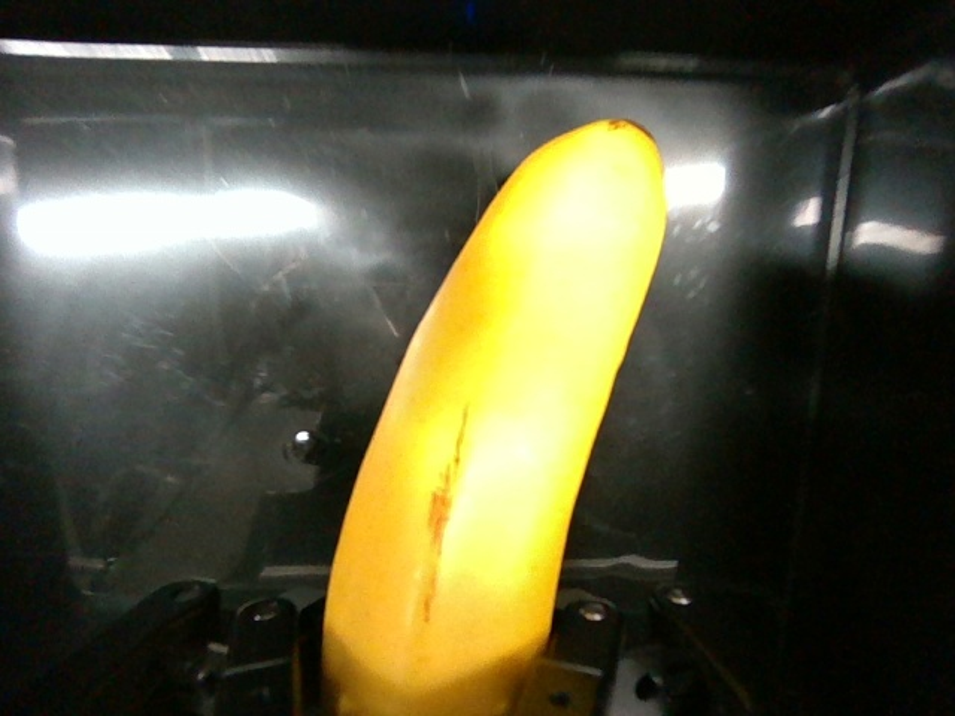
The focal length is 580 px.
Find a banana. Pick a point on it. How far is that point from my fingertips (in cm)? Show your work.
Where the fingertips would meet: pixel (446, 582), depth ~ 16.4 cm
Banana: pixel (445, 567), depth ~ 9.6 cm
Forward = object depth - fingertip depth = 9.6 - 16.4 = -6.8 cm
Right of the fingertips ~ 0.4 cm
Down from the fingertips ~ -2.8 cm
Total distance = sqrt(forward**2 + right**2 + down**2) = sqrt((-6.8)**2 + 0.4**2 + (-2.8)**2) = 7.4 cm
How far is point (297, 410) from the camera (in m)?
0.171
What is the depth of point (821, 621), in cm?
17.2
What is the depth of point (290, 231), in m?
0.162
